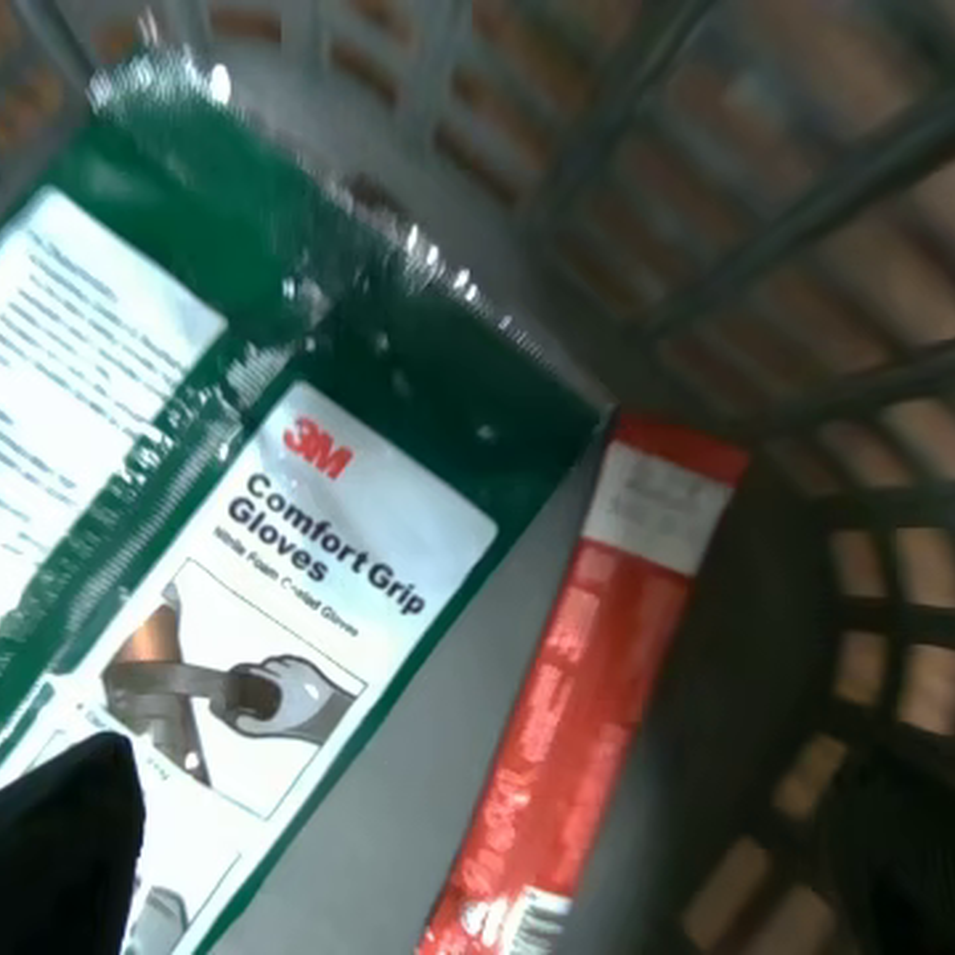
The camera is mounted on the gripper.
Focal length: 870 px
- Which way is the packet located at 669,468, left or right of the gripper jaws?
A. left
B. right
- B
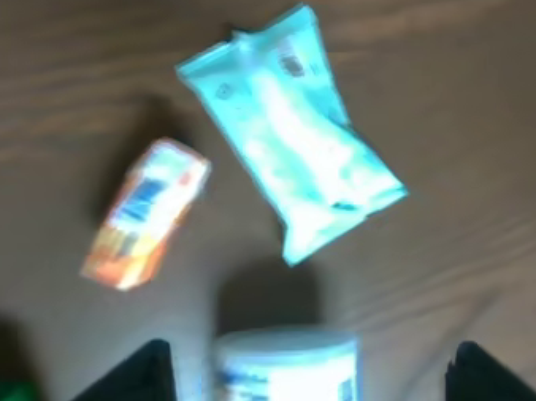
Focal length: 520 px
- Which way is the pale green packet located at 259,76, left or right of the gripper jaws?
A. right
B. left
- B
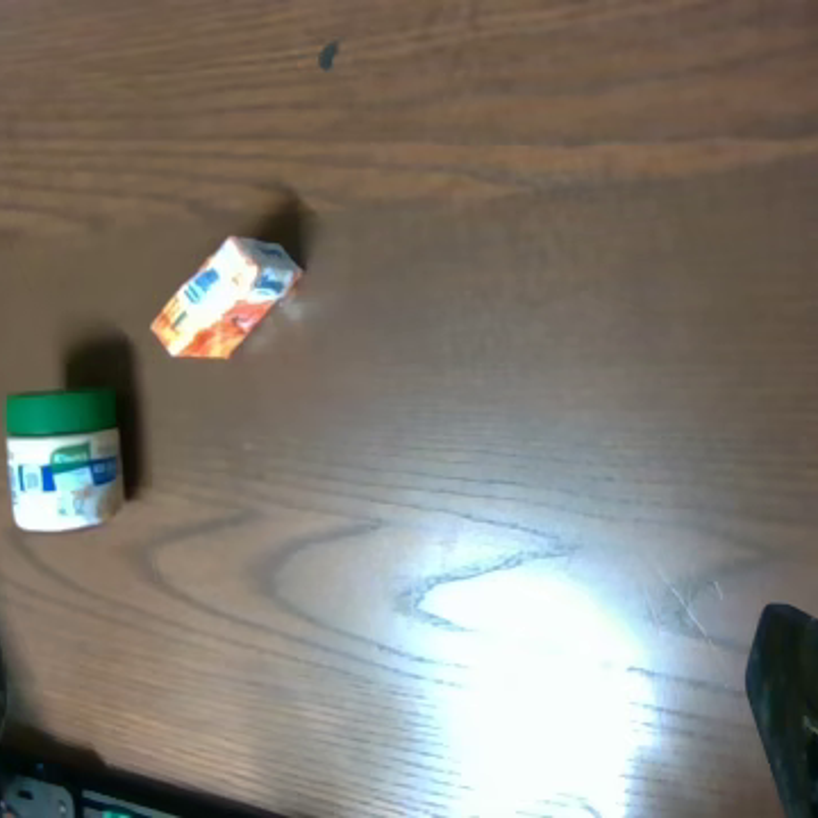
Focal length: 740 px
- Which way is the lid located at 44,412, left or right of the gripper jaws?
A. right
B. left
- B
